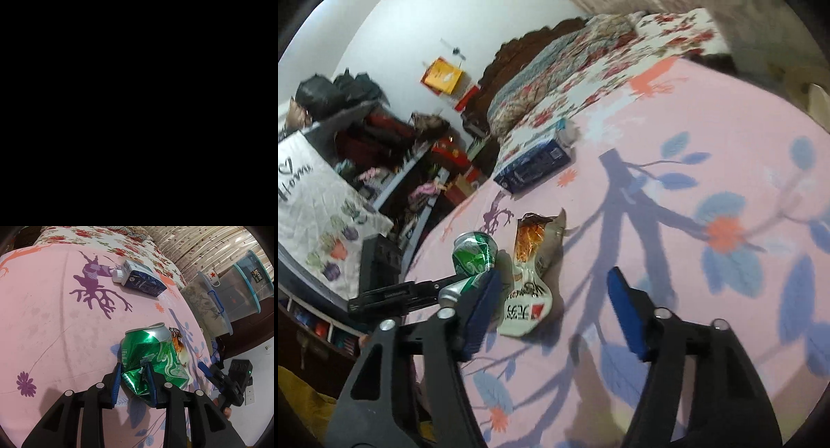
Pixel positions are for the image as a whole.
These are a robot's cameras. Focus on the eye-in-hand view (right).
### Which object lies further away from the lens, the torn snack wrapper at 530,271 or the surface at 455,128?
the surface at 455,128

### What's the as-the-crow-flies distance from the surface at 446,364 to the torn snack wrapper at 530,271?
13.6 centimeters

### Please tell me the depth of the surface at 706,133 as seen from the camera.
15.4 centimeters

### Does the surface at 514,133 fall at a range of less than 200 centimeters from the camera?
yes

